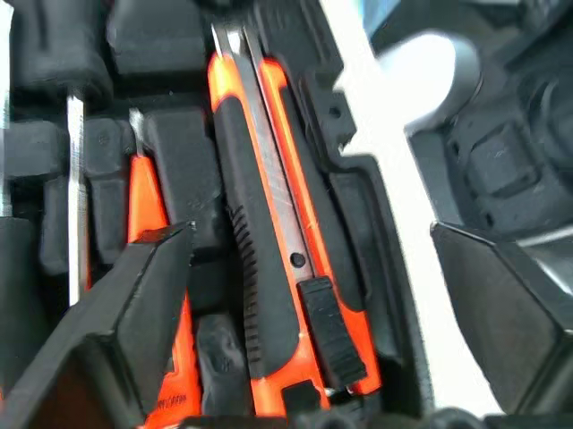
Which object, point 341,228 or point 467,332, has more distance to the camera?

Point 341,228.

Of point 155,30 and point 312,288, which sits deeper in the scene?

Point 155,30.

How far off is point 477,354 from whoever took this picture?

8.2 cm.

